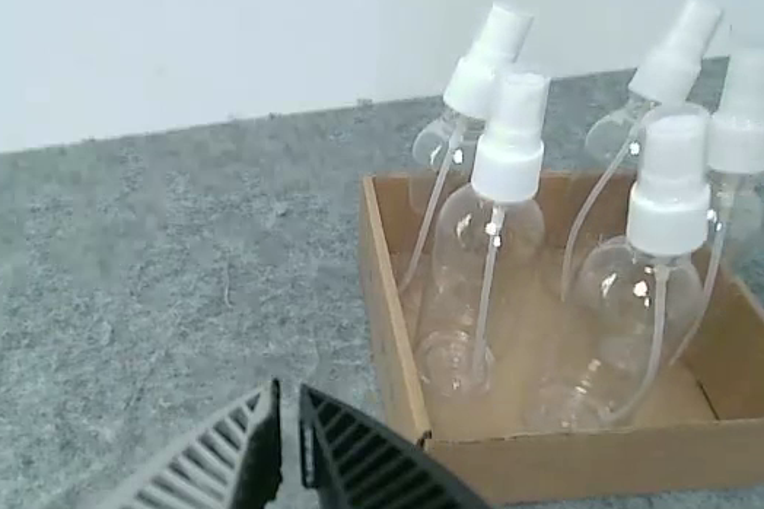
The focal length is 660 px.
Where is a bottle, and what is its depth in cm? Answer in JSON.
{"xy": [490, 225], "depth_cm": 23.7}
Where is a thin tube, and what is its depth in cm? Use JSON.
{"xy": [458, 133], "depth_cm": 26.9}
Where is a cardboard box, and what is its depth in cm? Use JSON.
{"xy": [737, 395], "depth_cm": 27.8}
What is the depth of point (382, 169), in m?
0.43
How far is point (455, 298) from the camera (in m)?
0.28
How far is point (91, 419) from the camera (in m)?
0.28
